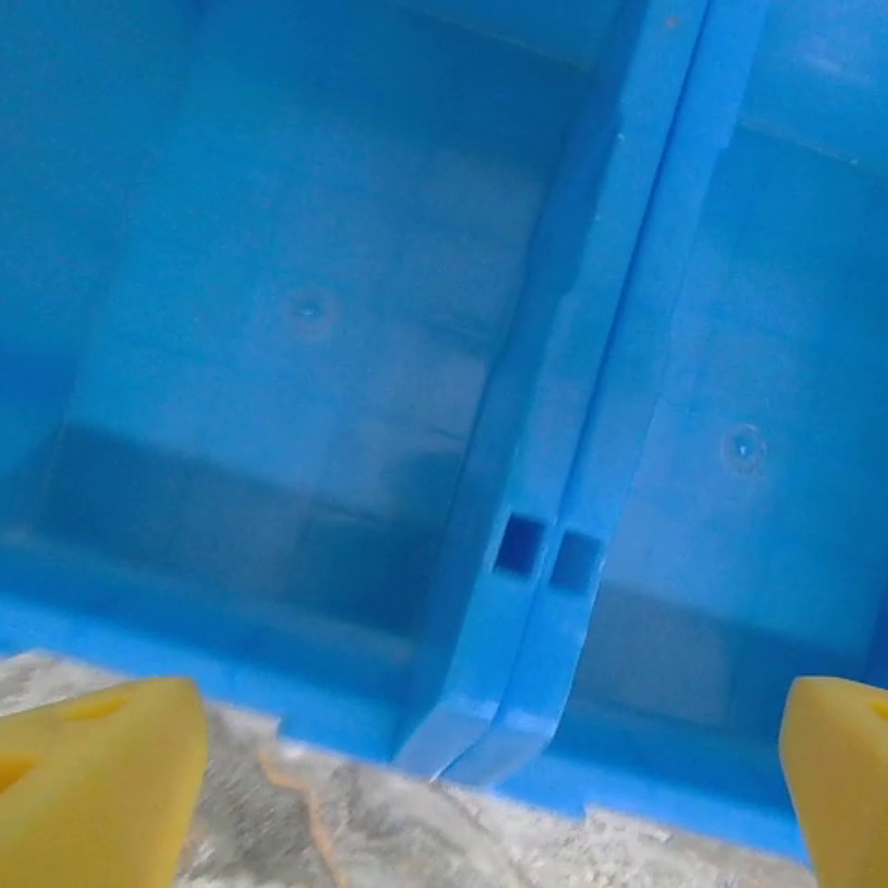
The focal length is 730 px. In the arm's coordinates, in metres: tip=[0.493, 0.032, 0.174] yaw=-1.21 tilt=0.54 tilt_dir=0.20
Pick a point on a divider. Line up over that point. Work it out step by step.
Divider: pixel (576, 369)
Going straight down, the gripper lands at: (472, 659)
Offset right in the image ≈ 0.018 m
Offset up in the image ≈ 0.052 m
Image right, in the arm's axes = (cos(yaw), sin(yaw)) = (cos(-1.21), sin(-1.21)) = (0.353, -0.936)
Image up, in the arm's axes = (-sin(yaw), cos(yaw)) = (0.936, 0.353)
Move = offset right × image right + offset up × image up = 0.018 × (0.353, -0.936) + 0.052 × (0.936, 0.353) = (0.055, 0.002) m
Target = tip + move = (0.493, 0.032) + (0.055, 0.002) = (0.548, 0.034) m
Distance to move = √(0.055² + 0.002²) = 0.055 m
Already lined up (within 0.02 m)? 0.055 ≥ 0.02, so no
